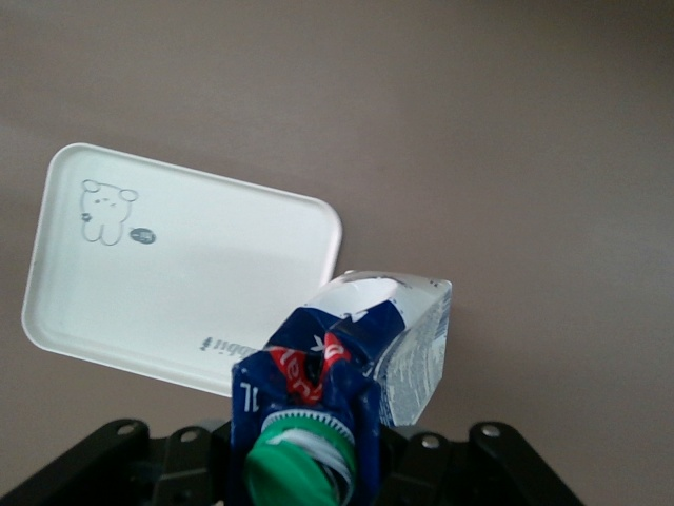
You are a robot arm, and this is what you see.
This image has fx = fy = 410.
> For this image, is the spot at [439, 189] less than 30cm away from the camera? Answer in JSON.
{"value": false}
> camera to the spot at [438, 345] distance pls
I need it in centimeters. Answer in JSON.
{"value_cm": 24.2}
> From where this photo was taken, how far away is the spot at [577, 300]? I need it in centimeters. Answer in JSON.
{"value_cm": 41.1}
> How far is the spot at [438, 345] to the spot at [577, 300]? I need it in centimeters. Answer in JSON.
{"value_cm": 24.9}
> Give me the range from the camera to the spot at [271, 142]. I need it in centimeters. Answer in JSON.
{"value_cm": 41.4}
